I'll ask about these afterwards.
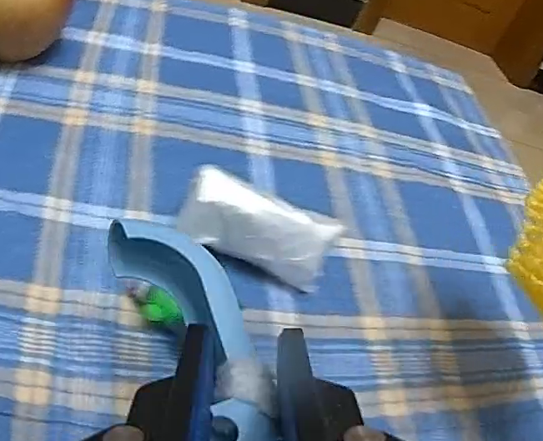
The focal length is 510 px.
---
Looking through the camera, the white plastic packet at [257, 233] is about 21.9 centimetres away.
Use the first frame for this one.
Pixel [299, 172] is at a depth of 29.3 centimetres.
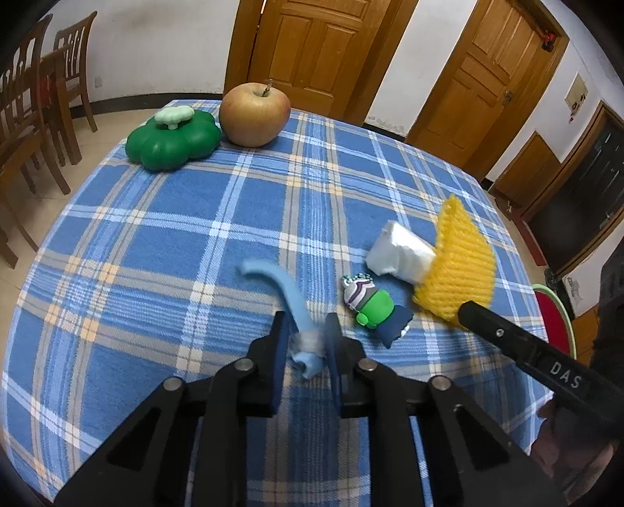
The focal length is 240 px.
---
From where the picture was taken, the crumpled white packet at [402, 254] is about 14.5 centimetres away.
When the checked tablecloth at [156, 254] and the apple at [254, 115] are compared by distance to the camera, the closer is the checked tablecloth.
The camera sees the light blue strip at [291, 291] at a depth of 13.2 centimetres.
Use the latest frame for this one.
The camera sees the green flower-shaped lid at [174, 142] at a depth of 16.1 centimetres.
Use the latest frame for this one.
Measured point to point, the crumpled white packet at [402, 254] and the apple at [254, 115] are 16.6 centimetres apart.
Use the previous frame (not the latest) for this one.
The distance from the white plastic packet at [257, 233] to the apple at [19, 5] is 18.2 centimetres.
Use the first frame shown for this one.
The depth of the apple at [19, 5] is 23.9 centimetres.
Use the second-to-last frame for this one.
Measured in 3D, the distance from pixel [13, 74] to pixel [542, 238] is 28.1 centimetres.
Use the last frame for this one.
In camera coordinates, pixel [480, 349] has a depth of 15.1 centimetres.
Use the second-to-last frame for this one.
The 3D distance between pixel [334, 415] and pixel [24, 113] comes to 23.3 centimetres.
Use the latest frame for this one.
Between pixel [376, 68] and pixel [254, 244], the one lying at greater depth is pixel [376, 68].
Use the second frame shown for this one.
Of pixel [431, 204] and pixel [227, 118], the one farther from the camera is pixel [431, 204].
